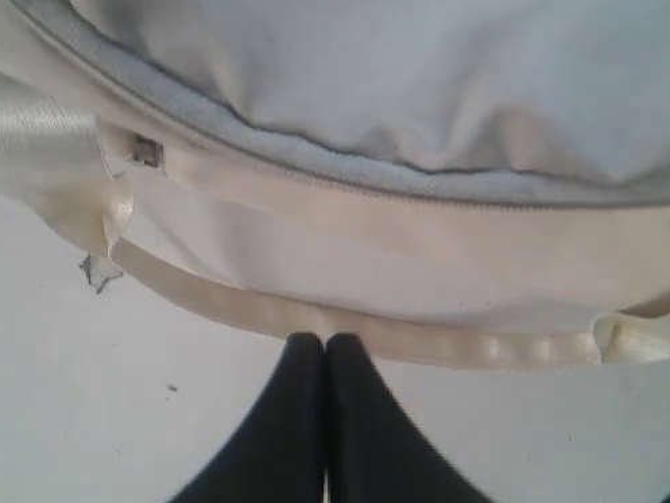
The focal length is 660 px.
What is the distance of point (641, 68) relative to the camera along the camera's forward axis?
0.15 meters

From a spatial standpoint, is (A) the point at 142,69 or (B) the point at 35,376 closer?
(A) the point at 142,69

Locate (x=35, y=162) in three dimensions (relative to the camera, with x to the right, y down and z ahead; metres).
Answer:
(-0.088, -0.026, 0.192)

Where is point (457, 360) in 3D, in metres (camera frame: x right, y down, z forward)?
(0.058, 0.052, 0.323)

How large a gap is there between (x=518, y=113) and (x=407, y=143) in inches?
1.00

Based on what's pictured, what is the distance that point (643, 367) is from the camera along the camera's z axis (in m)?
0.33

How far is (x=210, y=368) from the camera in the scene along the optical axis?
0.33 meters

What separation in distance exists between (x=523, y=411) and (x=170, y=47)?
25.9 centimetres

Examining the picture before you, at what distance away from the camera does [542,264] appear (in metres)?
0.25

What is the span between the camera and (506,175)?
155 millimetres

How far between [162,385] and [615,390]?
8.61 inches

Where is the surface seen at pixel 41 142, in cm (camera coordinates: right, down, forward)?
(-8.3, -3.1, 18.5)

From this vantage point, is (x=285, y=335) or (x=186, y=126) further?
(x=285, y=335)

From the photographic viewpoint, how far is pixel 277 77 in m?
0.15

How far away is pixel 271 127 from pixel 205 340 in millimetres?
198

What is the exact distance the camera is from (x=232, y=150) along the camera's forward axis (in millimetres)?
148

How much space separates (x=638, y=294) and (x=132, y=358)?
22.6cm

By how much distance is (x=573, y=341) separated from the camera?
316 mm

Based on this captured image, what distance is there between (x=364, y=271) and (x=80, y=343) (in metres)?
0.14

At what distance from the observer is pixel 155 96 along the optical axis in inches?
5.64

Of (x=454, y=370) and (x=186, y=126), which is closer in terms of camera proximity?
(x=186, y=126)
